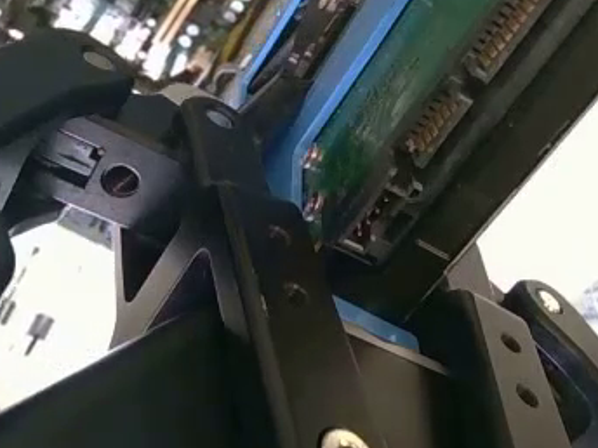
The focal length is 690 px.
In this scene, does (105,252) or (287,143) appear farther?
(105,252)

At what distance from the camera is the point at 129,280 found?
4.34 inches

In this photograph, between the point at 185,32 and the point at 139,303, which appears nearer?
the point at 139,303

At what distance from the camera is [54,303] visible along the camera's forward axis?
2.028 feet

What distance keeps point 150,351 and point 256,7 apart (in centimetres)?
36.6

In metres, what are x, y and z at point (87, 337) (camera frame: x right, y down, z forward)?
(-0.197, 0.105, 0.658)

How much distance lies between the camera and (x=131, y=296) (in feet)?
0.36

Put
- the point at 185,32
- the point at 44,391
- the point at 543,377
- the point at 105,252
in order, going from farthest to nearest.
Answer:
the point at 105,252 > the point at 185,32 > the point at 543,377 > the point at 44,391

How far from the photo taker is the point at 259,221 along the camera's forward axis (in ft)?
0.30

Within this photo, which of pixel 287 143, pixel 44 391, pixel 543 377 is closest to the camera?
pixel 44 391

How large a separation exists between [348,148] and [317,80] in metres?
0.03

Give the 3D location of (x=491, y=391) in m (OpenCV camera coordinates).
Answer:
(0.025, 0.021, 0.091)

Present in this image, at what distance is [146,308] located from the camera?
0.10 meters

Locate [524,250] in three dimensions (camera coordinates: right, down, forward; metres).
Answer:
(0.189, 0.022, 0.583)

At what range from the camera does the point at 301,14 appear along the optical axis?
168 millimetres

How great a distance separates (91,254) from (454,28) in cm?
51.8

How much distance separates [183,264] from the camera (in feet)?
0.32

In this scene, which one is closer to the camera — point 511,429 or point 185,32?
point 511,429

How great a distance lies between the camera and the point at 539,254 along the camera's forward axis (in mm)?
586

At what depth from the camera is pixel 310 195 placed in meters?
0.12

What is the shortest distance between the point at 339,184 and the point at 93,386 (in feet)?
0.19

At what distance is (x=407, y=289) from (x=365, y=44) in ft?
0.14
